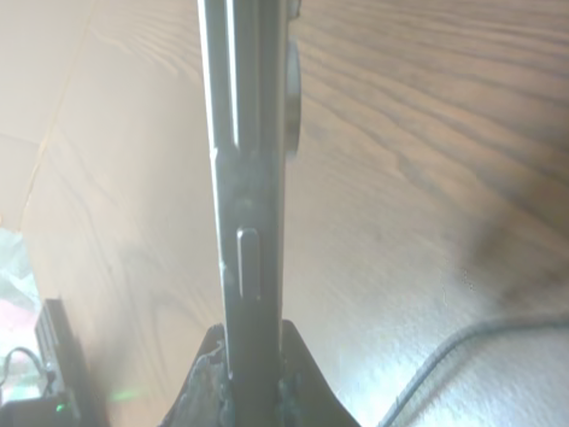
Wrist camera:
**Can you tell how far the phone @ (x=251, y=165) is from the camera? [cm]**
5.7 cm

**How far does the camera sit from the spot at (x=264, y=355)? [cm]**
7.0 cm

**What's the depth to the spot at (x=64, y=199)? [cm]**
63.8 cm

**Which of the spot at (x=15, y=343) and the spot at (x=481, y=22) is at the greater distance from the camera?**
The spot at (x=15, y=343)

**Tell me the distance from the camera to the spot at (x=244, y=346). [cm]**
6.9 cm

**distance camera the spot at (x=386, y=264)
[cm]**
23.2 cm

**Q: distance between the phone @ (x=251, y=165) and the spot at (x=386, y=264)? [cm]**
18.9 cm

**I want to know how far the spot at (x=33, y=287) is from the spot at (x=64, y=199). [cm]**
43.3 cm

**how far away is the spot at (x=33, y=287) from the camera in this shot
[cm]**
91.9 cm

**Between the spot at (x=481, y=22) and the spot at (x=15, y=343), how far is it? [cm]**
117.7 cm

